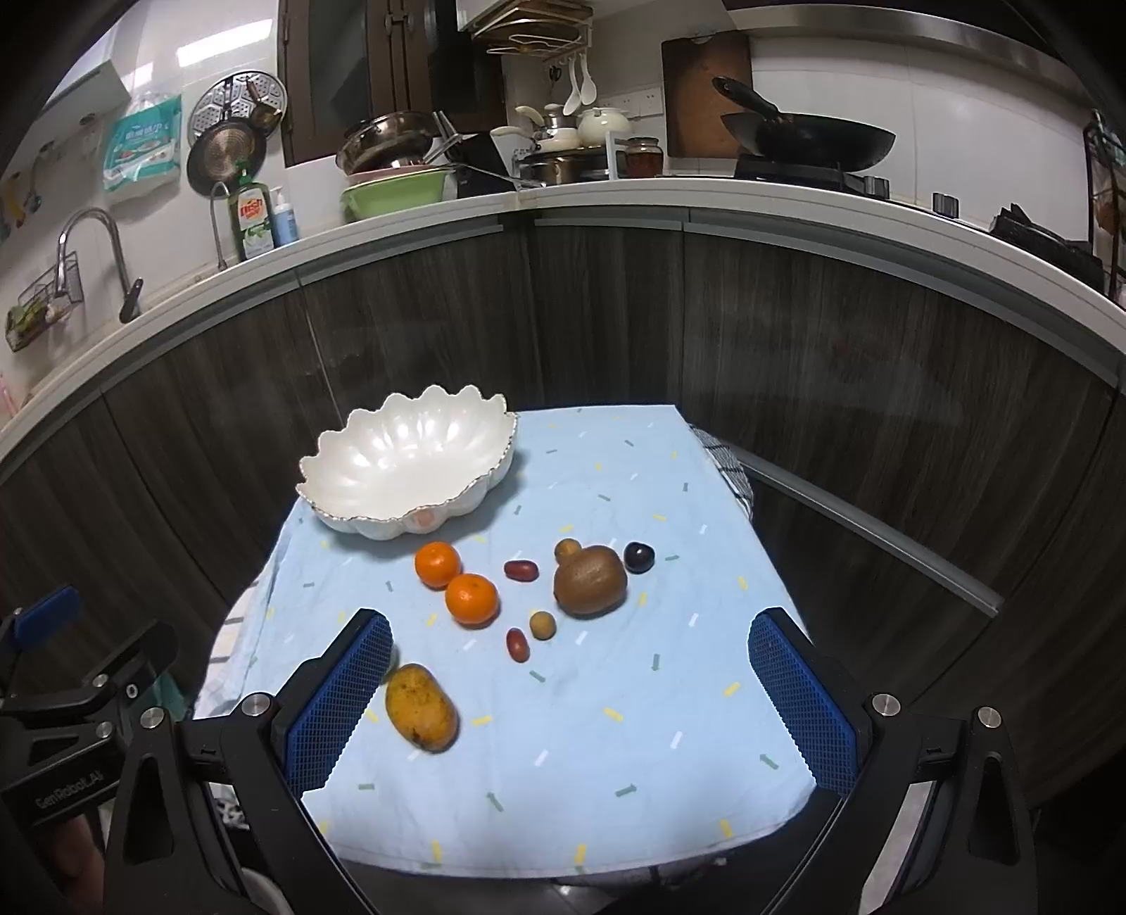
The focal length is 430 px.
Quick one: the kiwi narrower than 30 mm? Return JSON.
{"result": false}

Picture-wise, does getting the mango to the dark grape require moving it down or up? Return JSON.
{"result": "up"}

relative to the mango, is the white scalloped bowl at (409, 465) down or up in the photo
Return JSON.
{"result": "up"}

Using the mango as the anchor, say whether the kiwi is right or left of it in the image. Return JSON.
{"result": "right"}

